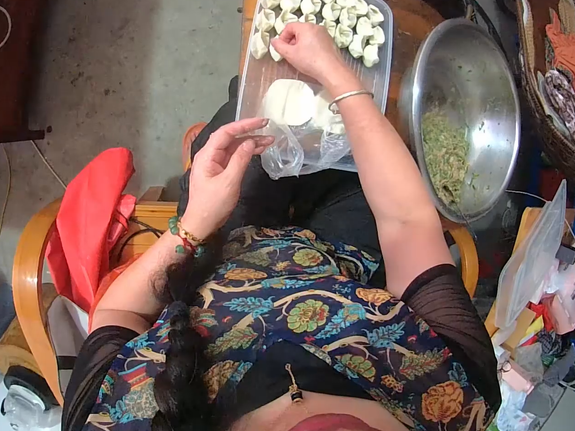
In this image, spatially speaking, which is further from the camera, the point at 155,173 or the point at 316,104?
the point at 155,173

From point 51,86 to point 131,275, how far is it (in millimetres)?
892

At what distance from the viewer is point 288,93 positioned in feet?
1.345

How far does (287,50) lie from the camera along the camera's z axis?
1.136 ft

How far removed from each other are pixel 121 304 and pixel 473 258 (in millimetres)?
831

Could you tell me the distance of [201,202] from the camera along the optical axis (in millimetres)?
291

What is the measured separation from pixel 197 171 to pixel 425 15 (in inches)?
24.80

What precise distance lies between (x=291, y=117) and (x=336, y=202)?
26.6cm

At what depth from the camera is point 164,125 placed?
2.761 feet

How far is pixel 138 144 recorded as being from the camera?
0.840 meters

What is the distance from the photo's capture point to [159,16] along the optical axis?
722mm

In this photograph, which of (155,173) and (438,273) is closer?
(438,273)

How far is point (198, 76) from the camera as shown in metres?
0.835

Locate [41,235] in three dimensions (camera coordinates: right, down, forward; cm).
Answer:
(-46.7, 5.2, 38.9)

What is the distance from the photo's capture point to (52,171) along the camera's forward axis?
0.755 metres

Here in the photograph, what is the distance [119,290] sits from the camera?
32.0cm

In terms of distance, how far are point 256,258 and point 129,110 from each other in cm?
76.0

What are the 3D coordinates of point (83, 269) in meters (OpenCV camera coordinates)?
(-0.394, 0.117, 0.443)

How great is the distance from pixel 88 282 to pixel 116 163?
0.898 ft

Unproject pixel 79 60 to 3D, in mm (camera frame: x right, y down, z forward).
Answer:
(-707, -534, 667)

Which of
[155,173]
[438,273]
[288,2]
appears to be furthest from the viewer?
[155,173]

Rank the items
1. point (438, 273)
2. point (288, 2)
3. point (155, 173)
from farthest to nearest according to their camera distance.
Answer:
point (155, 173) > point (288, 2) > point (438, 273)
